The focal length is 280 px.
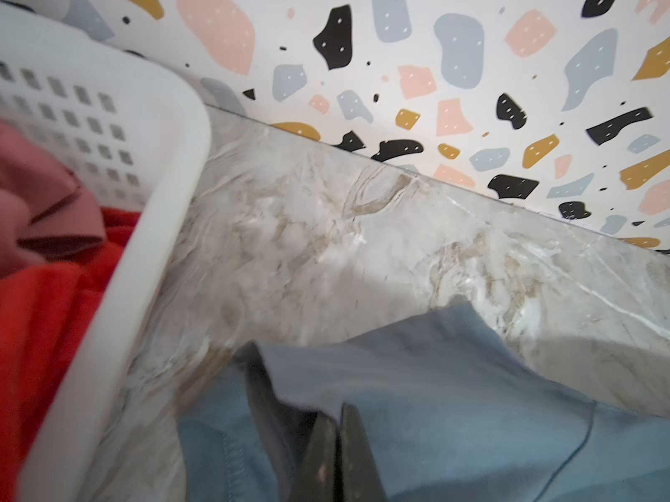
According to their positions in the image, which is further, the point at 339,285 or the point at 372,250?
the point at 372,250

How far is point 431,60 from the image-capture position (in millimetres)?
234

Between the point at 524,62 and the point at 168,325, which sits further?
the point at 524,62

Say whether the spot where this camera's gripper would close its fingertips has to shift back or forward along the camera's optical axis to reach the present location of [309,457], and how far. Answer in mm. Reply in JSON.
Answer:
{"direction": "back", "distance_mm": 23}

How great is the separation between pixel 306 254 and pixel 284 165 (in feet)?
0.281

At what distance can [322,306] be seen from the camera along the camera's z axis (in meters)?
0.217

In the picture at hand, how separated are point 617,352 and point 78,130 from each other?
46.6 cm

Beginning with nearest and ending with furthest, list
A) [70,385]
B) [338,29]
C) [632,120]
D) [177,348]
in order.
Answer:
[70,385]
[177,348]
[338,29]
[632,120]

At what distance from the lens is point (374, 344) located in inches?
8.47

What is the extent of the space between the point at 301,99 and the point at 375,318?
20.2cm

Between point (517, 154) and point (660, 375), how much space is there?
263mm

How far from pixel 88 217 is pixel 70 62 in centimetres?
6.5

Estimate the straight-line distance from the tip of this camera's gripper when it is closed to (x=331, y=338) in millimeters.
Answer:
118

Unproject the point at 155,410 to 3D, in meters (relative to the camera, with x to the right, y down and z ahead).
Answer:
(-0.105, 0.088, 0.166)

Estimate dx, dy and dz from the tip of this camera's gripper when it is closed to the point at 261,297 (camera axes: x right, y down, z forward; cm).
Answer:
(-5.5, -2.2, 11.6)

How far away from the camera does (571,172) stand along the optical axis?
0.313 m

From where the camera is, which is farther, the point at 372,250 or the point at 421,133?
the point at 421,133

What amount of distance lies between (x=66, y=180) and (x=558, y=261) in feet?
1.379

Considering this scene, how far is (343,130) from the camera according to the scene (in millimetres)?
298

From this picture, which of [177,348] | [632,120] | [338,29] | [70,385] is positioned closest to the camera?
[70,385]

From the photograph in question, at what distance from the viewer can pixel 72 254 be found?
0.146m

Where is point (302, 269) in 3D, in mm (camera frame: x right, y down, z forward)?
(-26, 14, 225)

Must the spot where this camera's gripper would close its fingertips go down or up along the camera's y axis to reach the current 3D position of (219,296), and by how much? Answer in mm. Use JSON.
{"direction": "up", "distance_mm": 24}

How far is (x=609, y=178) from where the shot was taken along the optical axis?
0.312 metres

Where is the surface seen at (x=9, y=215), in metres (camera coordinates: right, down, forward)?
(-0.119, -0.012, 0.108)

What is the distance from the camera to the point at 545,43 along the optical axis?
21.6 centimetres

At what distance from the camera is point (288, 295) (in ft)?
0.701
